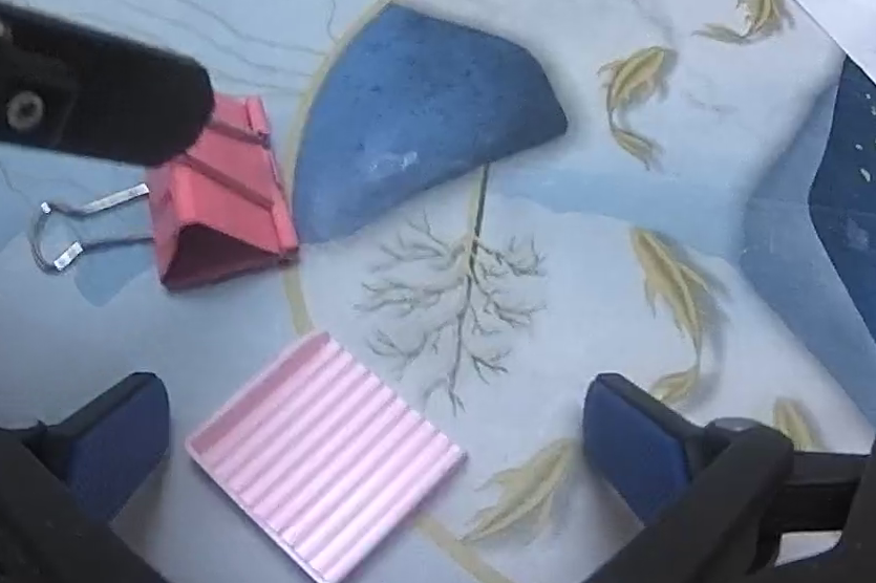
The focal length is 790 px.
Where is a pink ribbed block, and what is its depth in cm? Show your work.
Position in the image: (318, 449)
Endpoints: (252, 380), (397, 525)
Apparent size = sqrt((397 - 252)^2 + (525 - 380)^2) = 205 px
Physical size ≈ 4.3 cm
Depth = focal length * physical size / apparent size = 790 * 4.3 / 205 = 16.6 cm
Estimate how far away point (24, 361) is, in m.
0.172
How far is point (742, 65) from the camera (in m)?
0.232
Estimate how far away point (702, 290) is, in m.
0.184
